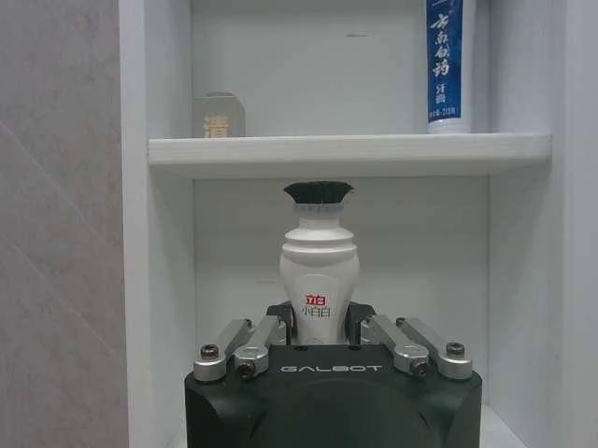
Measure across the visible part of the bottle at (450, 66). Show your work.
Real size ≈ 3.3 cm
Edges: (428, 66), (472, 66)
Apparent size = 472 - 428 = 44 px
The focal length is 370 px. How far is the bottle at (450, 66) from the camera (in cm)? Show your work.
Depth = focal length × real size / apparent size = 370 × 3.3 / 44 = 27.8 cm
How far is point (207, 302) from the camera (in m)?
0.333
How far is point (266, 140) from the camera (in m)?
0.241
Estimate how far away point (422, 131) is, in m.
0.310
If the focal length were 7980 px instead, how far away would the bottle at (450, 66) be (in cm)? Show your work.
Depth = focal length × real size / apparent size = 7980 × 3.3 / 44 = 598.5 cm
